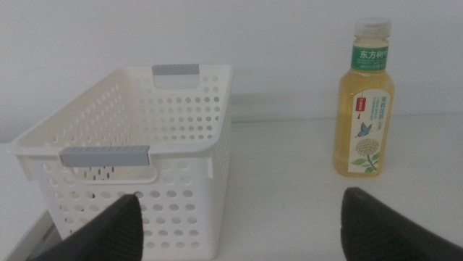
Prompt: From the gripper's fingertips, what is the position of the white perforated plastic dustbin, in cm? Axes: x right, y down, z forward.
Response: (-16.1, -1.5, 40.7)

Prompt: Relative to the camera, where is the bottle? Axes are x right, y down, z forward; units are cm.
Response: (16.3, -4.4, 40.1)

